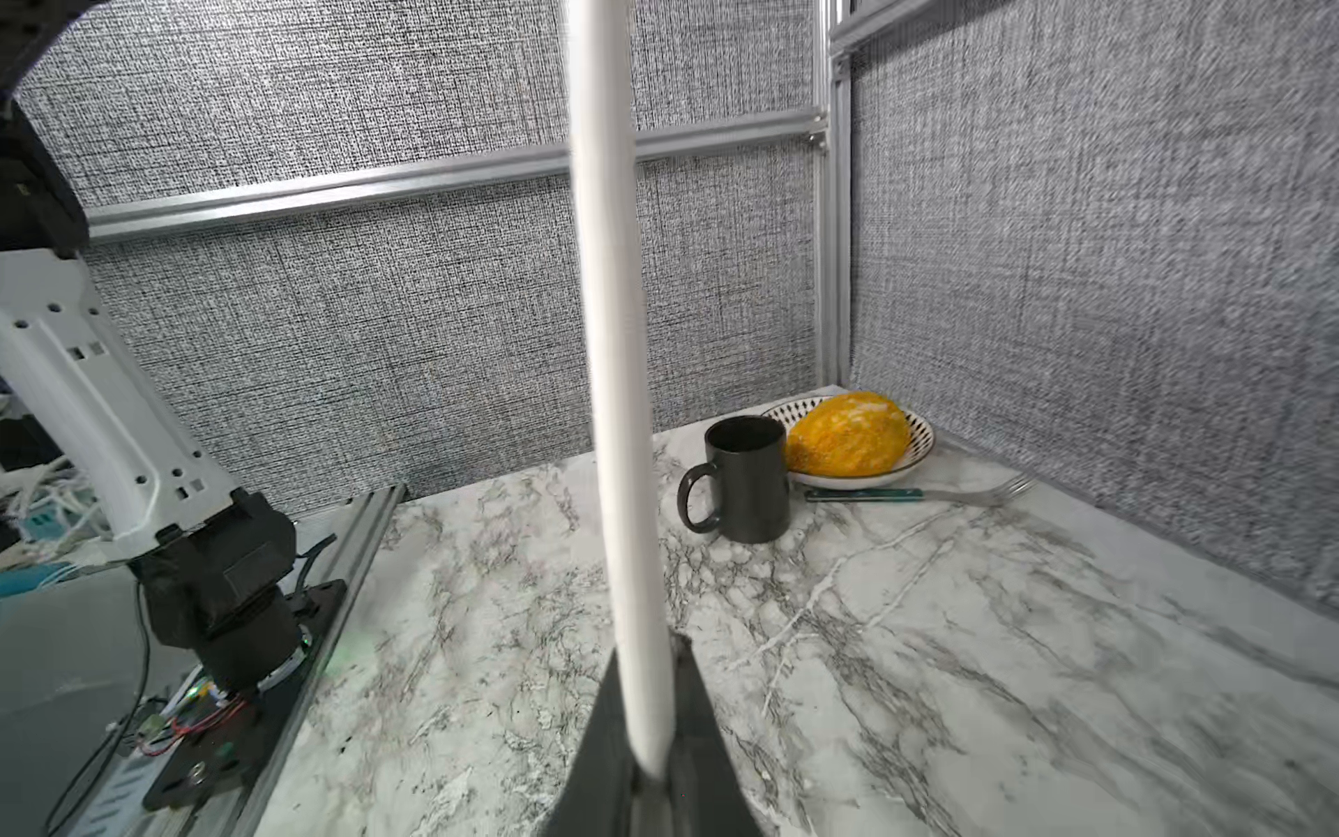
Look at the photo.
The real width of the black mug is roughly 0.101 m.
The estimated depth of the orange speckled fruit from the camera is 0.503 m.
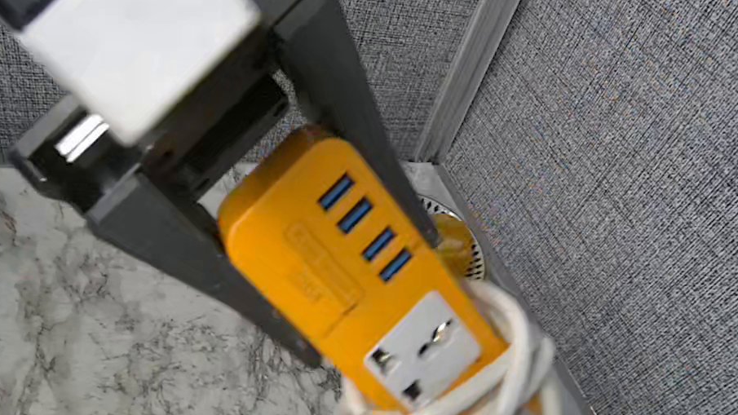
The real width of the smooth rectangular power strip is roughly 0.046 m.
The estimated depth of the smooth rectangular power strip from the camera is 0.161 m.
